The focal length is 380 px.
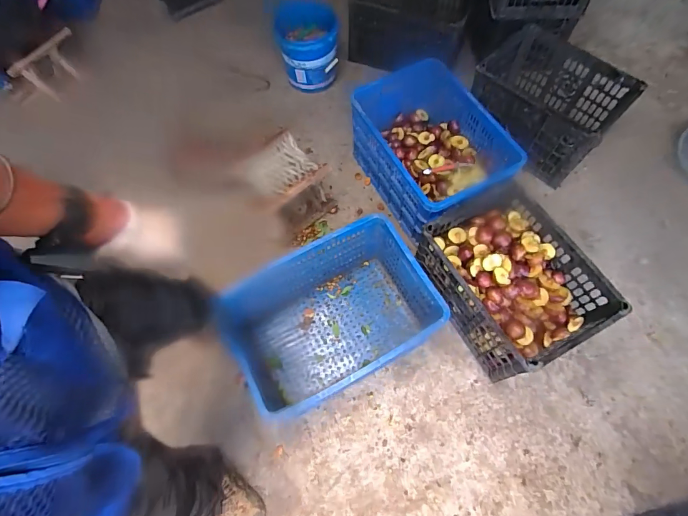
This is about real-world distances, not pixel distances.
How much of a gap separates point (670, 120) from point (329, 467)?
2126mm

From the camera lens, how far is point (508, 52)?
5.989ft

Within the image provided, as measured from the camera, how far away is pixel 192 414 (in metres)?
1.18

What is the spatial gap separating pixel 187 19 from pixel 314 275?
1.78 metres

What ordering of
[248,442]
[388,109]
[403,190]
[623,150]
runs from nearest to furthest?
[248,442]
[403,190]
[388,109]
[623,150]

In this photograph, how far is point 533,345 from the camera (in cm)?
119.6

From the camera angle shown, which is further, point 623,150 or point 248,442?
point 623,150

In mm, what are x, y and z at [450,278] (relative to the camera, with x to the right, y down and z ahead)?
(333, 64, 1187)

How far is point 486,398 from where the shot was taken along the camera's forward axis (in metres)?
1.23

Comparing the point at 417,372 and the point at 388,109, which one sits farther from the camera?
the point at 388,109

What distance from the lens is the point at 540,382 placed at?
125.8 cm

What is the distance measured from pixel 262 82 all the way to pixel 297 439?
1.63m

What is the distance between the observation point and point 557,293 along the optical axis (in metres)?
1.19

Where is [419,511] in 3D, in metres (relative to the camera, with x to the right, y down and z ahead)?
(0.219, 0.736, 1.104)

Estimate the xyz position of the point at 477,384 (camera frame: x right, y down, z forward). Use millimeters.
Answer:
(436, 415, 1247)

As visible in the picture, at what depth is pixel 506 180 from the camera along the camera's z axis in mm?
1179

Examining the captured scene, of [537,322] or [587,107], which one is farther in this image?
[587,107]

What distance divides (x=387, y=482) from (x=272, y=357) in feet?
1.69

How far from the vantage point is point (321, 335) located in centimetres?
128.7

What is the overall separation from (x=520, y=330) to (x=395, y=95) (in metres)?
1.02

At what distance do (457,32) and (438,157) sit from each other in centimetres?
100.8

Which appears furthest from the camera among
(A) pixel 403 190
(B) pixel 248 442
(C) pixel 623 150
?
(C) pixel 623 150

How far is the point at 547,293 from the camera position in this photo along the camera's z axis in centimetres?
118.4
